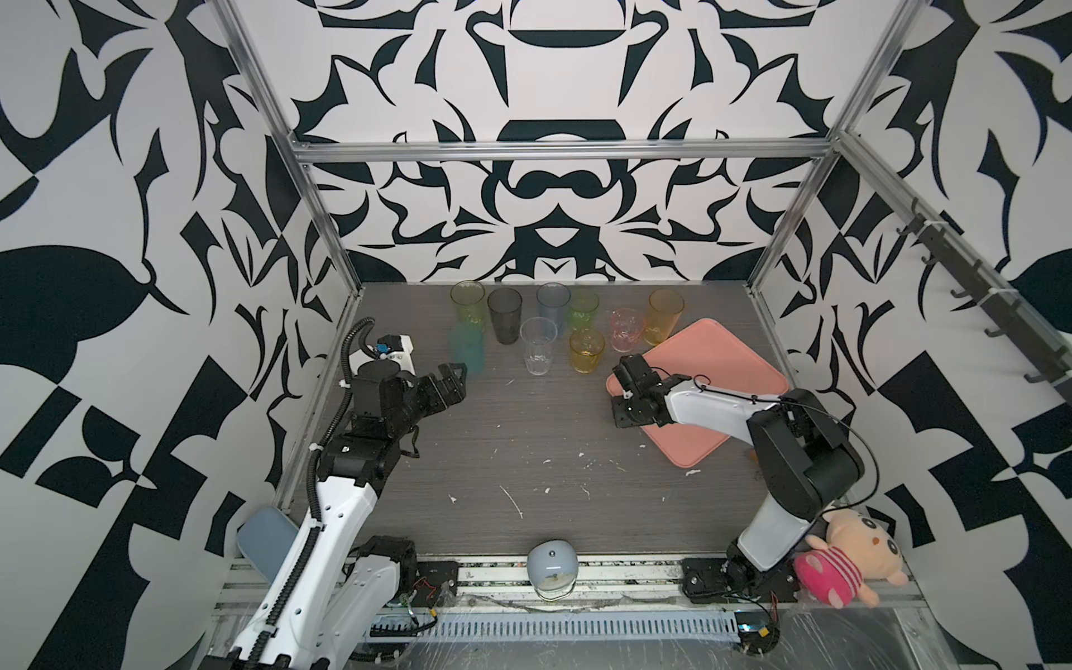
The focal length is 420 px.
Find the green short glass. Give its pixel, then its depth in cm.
(583, 304), 107.4 cm
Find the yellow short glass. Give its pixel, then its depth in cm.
(585, 345), 104.6 cm
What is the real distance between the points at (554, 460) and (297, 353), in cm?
63.7
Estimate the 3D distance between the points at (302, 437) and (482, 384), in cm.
43.6
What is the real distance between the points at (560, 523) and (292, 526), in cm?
50.9
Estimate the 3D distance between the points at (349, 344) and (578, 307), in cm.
64.3
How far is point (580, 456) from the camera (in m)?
0.910
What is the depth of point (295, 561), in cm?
44.1
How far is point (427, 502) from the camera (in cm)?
85.4
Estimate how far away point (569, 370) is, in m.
1.049
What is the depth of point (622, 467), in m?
0.891
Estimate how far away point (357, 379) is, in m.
0.559
